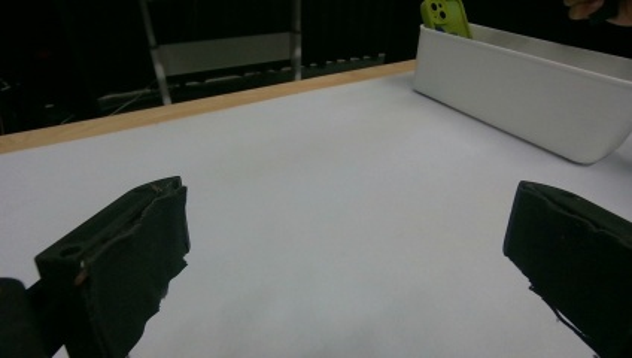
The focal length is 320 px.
How far from the camera would you say the point at [386, 287] is?
1: 396 mm
2: 124 mm
3: 705 mm
4: 222 mm
4
how far away is the point at [513, 94] from the camera in this shot
1: 806 mm
2: 378 mm
3: 552 mm
4: 258 mm
2
how far the point at [513, 94] from the point at [386, 287]
1: 160 mm
2: 297 mm
2
